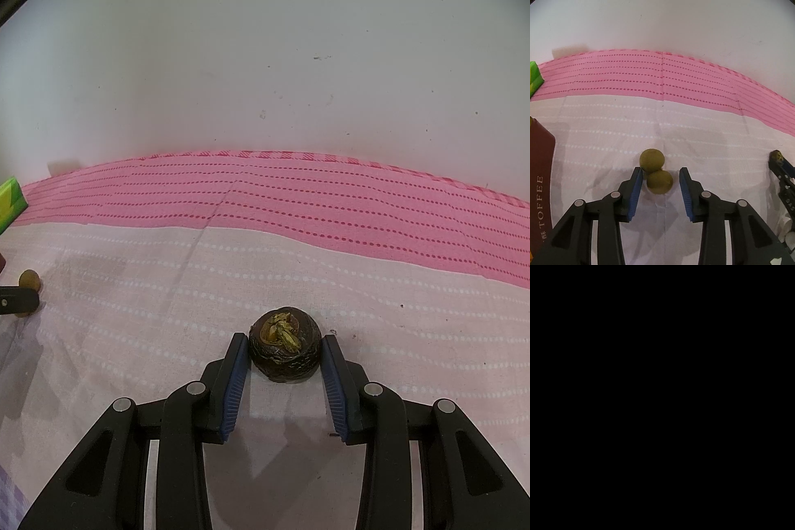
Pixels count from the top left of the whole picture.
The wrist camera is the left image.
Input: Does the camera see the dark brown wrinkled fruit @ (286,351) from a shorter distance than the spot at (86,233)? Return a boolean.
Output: true
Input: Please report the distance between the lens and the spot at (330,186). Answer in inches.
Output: About 8.9 inches.
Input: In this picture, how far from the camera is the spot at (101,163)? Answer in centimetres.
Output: Roughly 32.6 centimetres.
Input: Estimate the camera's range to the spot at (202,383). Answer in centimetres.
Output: Maybe 7.8 centimetres.
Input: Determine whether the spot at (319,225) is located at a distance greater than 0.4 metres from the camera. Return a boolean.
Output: false
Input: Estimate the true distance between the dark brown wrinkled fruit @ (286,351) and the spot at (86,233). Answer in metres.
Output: Around 0.225 metres.
